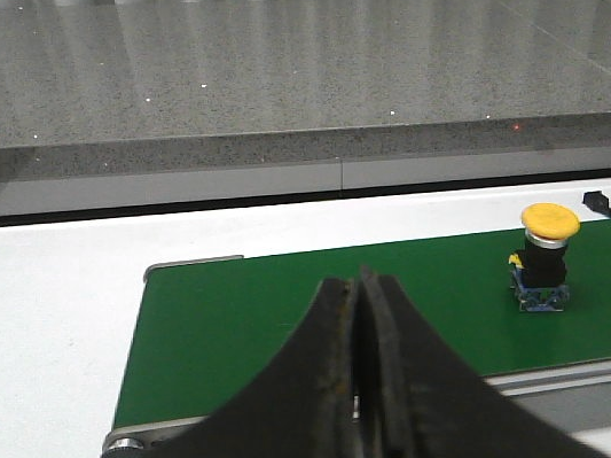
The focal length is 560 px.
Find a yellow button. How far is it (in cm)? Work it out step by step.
Pixel: (549, 220)
Opposite edges: (523, 221), (579, 221)
Apparent size = 579 - 523 = 56 px
True size ~ 3.6 cm
Distance = focal length * true size / apparent size = 560 * 3.6 / 56 = 36.0 cm
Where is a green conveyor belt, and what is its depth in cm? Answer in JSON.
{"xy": [214, 319], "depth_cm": 40.9}
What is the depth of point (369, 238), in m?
0.607
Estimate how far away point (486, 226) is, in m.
0.622
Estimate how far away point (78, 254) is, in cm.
58.7
